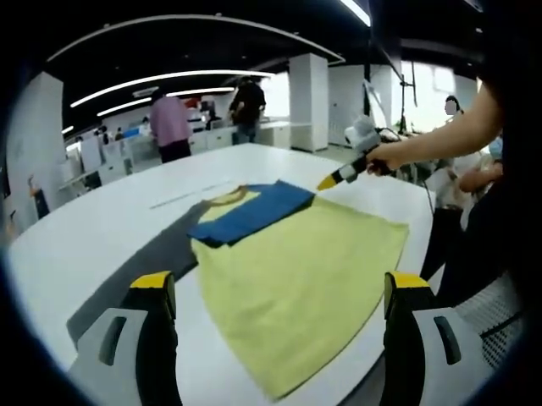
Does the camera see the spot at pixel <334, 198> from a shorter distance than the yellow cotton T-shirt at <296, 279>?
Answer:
no
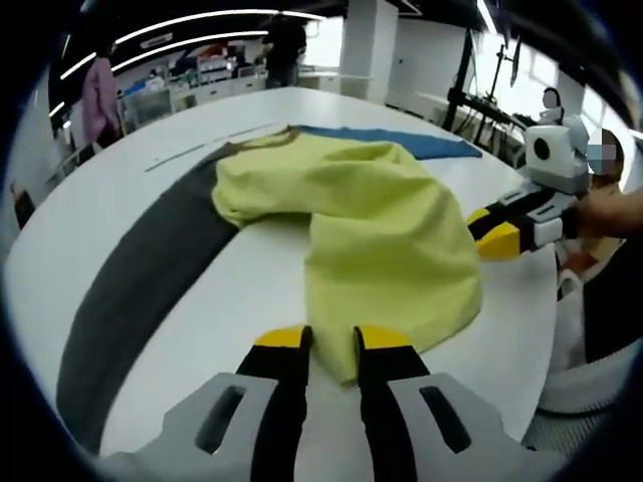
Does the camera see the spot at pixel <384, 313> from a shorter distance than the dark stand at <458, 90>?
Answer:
yes
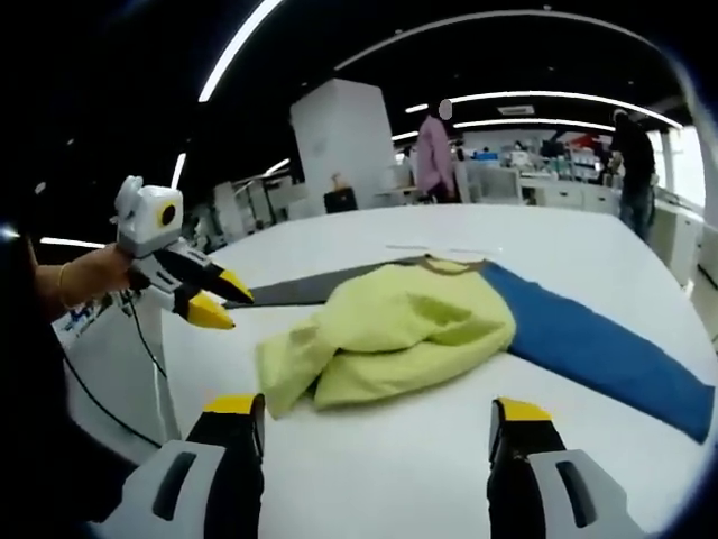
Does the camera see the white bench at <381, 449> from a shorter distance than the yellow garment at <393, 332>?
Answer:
yes
